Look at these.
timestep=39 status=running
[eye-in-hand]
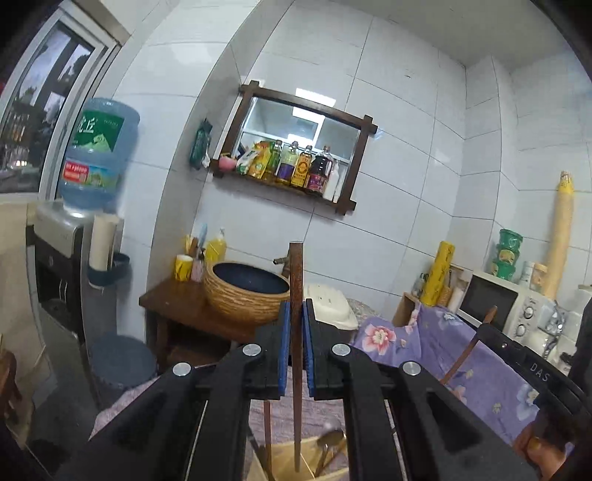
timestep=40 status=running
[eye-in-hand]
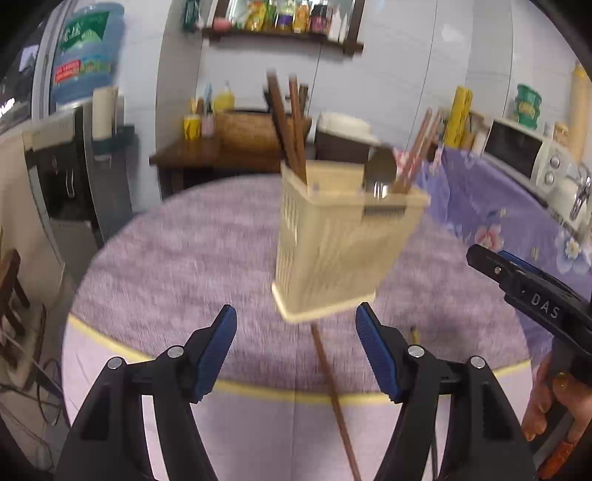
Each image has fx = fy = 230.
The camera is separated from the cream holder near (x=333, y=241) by 7.2 in.
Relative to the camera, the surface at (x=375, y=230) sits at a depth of 7.5 in.
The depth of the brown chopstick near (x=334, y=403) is 6.9 in.
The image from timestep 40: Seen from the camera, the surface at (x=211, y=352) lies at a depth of 3.1 in.
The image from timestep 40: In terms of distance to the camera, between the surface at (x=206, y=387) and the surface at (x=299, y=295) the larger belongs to the surface at (x=299, y=295).
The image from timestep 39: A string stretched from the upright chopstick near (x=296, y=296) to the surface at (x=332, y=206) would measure 40.9 in.
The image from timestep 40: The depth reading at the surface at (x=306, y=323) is 9.8 in.
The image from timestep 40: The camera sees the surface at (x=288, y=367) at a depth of 8.0 in.
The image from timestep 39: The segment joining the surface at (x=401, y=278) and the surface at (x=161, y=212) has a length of 50.9 in.
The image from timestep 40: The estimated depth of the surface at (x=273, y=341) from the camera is 8.8 in.
